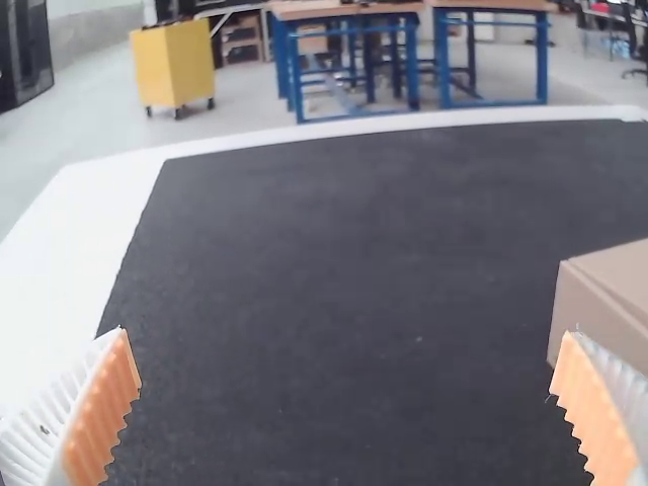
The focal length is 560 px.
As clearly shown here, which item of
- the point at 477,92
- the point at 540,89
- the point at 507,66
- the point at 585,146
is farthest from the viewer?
the point at 507,66

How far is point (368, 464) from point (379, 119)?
0.83 meters

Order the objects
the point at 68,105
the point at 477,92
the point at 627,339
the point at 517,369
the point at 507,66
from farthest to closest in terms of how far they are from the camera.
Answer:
the point at 68,105
the point at 507,66
the point at 477,92
the point at 517,369
the point at 627,339

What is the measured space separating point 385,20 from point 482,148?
2.68 meters

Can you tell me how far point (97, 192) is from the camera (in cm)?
83.9

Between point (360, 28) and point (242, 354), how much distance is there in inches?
121.38

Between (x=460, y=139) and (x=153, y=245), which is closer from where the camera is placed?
(x=153, y=245)

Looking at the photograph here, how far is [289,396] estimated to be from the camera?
15.61 inches

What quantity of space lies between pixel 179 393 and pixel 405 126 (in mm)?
741

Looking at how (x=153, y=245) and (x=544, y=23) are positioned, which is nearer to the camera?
(x=153, y=245)

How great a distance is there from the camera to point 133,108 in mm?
4591

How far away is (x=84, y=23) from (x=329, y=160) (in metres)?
6.56

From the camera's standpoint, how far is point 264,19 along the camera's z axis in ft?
18.74

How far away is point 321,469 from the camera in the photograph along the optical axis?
0.33 metres

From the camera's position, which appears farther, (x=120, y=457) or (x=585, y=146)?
(x=585, y=146)

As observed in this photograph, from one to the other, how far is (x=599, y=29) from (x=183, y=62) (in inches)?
190.76

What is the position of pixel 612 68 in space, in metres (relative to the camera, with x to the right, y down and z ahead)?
(3.017, -2.120, 5.414)

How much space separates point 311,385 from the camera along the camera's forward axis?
406 millimetres

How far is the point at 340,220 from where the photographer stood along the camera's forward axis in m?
0.66

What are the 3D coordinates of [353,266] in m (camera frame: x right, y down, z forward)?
(0.005, 0.014, 0.563)

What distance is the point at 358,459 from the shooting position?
0.34 m

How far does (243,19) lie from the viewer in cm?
569.1

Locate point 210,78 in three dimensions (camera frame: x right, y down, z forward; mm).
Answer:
(-1124, -1410, 4205)
